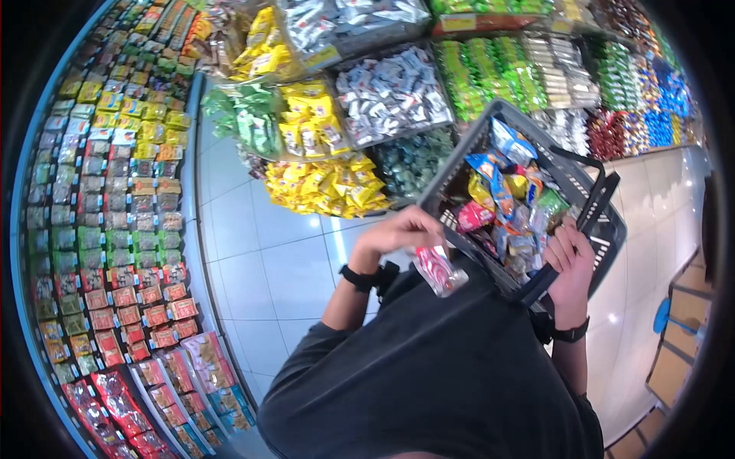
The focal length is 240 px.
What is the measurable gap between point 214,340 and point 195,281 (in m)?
0.594

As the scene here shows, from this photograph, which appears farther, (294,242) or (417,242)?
(294,242)

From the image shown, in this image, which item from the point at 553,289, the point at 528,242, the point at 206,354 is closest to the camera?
the point at 553,289

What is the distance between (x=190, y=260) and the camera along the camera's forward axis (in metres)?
1.853

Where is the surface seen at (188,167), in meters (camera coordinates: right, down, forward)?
(-1.783, -0.648, 1.910)

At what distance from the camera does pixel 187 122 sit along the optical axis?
1839mm

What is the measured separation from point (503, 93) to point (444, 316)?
0.578 metres

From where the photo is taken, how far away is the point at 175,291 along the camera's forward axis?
62.78 inches

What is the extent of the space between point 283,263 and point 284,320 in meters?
0.472

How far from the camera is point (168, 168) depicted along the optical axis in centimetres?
166.2

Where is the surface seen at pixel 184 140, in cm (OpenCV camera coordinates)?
(-184.2, -94.3, 183.5)

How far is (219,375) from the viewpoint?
63.70 inches

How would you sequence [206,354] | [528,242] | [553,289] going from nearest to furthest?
[553,289], [528,242], [206,354]

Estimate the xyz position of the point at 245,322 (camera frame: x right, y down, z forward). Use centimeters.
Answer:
(-102.6, 83.5, 182.2)

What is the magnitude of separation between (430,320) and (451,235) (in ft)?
0.730

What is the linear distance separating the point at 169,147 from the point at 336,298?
7.768ft

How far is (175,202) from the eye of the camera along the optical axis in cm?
170.1

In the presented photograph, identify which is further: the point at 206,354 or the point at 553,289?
the point at 206,354

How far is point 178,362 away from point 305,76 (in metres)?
2.196

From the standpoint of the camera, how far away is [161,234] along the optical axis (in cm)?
151.0

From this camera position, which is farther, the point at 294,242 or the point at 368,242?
the point at 294,242

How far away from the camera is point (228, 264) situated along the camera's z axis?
1864 millimetres

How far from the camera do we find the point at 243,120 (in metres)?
0.662
